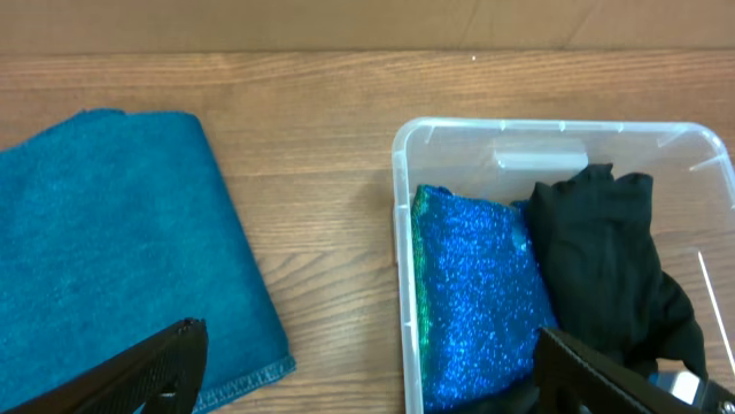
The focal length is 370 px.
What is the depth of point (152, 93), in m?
0.43
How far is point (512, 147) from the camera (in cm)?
31.8
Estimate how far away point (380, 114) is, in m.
0.45
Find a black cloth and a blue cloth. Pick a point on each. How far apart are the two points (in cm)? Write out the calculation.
Black cloth: at (621, 305), depth ≈ 31.3 cm
Blue cloth: at (126, 257), depth ≈ 31.8 cm
Difference across the image ≈ 42.4 cm
Depth difference = 31.8 − 31.3 = 0.5 cm
Total distance = √(difference across the image² + depth difference²) = √(42.4² + 0.5²) = 42.4 cm
